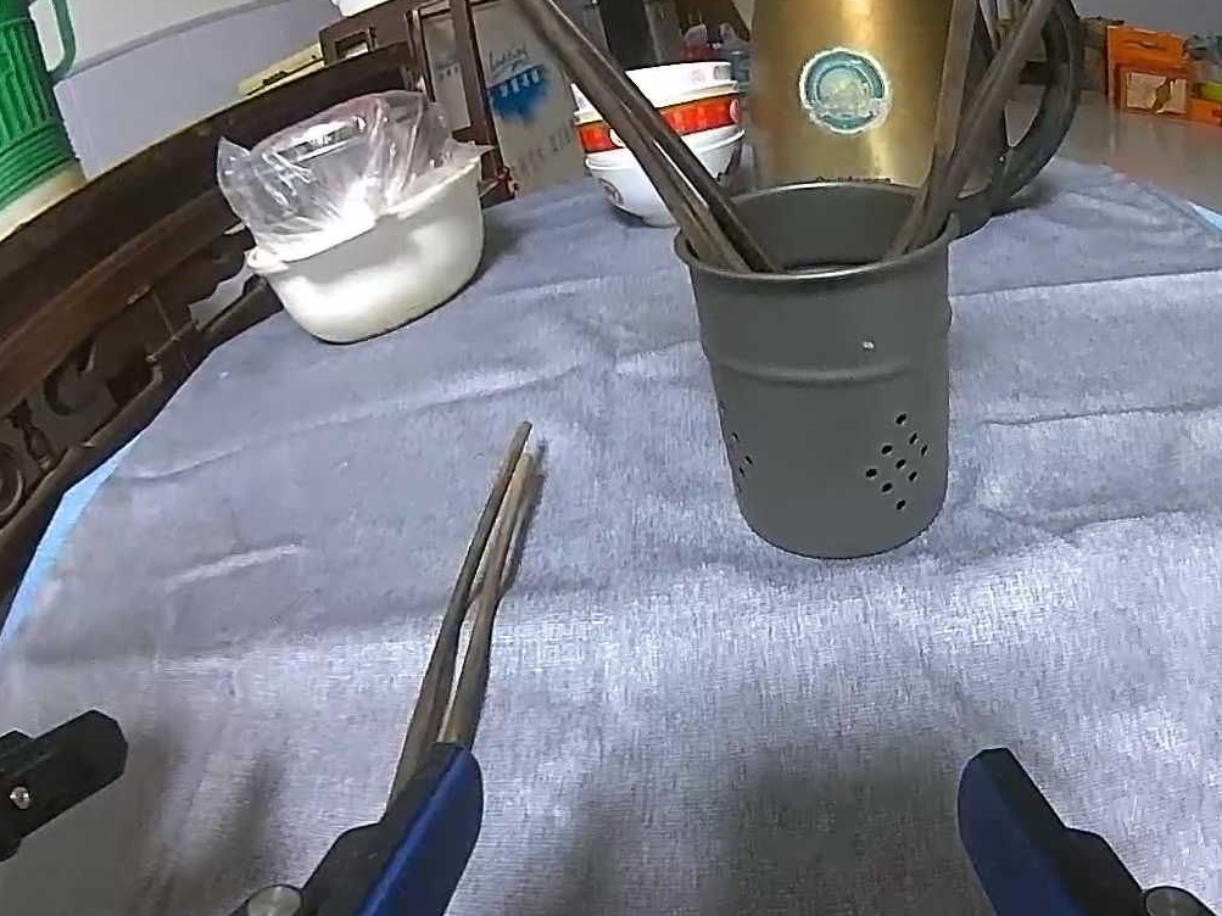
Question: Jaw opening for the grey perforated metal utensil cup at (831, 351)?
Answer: I'd put it at 6.7 cm.

